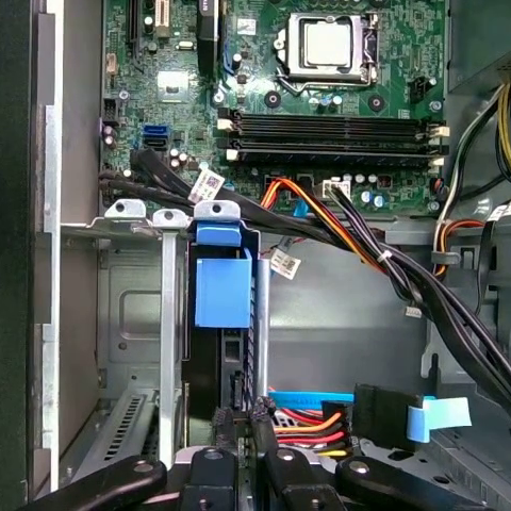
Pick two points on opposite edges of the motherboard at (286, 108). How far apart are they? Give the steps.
Actual size ≈ 24.2 cm
Endpoints: (102, 108), (442, 108)
Size in pixels = 442 - 102 = 340 px
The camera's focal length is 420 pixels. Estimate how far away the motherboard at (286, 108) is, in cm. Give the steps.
Depth = focal length * actual size / size in pixels = 420 * 24.2 / 340 = 29.9 cm
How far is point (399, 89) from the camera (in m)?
0.303
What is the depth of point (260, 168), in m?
0.298
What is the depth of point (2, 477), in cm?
14.1
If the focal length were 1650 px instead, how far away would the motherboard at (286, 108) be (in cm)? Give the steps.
Depth = focal length * actual size / size in pixels = 1650 * 24.2 / 340 = 117.4 cm
